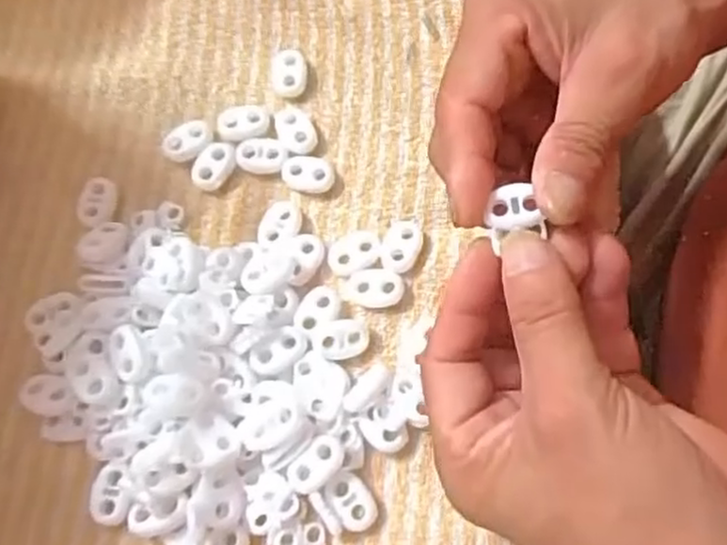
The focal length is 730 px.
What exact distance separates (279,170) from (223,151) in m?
0.03

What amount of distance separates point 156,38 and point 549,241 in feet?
0.71

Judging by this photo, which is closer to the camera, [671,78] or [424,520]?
[671,78]

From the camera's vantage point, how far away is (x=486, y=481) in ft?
0.74

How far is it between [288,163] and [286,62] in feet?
0.17

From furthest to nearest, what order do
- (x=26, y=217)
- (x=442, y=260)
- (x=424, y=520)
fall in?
(x=26, y=217), (x=442, y=260), (x=424, y=520)

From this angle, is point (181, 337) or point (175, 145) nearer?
point (181, 337)

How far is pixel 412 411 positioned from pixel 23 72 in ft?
0.77

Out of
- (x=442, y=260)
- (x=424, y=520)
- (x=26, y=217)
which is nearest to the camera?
(x=424, y=520)

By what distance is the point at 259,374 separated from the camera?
0.925ft

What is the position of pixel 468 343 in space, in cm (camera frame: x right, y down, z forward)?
(3.5, 2.3, 24.0)

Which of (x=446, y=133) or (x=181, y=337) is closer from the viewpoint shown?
(x=446, y=133)

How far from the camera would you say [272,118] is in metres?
0.32

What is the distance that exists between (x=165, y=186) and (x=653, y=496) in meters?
0.23

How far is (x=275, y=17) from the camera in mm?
342

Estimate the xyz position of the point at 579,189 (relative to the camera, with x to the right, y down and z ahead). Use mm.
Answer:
(70, -27, 228)

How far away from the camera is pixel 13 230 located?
13.00 inches

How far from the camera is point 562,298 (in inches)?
8.52

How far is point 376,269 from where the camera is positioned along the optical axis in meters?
0.30

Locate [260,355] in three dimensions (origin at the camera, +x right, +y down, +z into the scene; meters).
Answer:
(-0.039, 0.031, 0.282)

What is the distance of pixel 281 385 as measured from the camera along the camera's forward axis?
0.920ft

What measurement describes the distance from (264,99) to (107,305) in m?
0.11

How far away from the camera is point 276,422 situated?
271 millimetres
